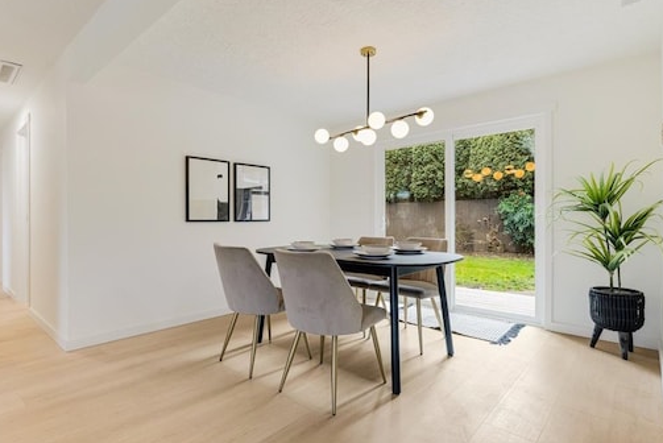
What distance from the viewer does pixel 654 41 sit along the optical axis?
9.05 feet

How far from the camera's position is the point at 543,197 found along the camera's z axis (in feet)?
11.2

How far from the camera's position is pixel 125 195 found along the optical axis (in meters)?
2.96

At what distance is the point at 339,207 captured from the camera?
491 centimetres

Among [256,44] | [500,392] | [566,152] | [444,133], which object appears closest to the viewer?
[500,392]

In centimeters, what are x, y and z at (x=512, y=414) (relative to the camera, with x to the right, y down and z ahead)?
(92, 100, 191)

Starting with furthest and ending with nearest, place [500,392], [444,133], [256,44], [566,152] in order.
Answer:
[444,133]
[566,152]
[256,44]
[500,392]

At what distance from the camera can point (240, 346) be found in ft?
9.07

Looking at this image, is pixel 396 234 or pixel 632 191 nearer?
pixel 632 191

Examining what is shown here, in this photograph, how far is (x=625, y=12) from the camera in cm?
235

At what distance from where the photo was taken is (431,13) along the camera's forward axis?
7.41ft

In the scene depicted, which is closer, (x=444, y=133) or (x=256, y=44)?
(x=256, y=44)

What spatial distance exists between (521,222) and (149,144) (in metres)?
3.58

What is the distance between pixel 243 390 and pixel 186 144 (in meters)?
2.36

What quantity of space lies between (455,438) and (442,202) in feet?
9.09

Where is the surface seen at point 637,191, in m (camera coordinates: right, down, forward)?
(2.42, -0.24, 3.01)

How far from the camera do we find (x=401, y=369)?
2.46 m

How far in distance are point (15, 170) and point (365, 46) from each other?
4.40 meters

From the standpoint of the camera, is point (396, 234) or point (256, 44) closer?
point (256, 44)

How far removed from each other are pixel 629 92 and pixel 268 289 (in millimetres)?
3234

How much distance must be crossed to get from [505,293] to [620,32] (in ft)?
7.73

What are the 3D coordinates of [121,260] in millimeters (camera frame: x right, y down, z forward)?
(-1802, 332, 2939)

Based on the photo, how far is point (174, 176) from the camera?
329 centimetres
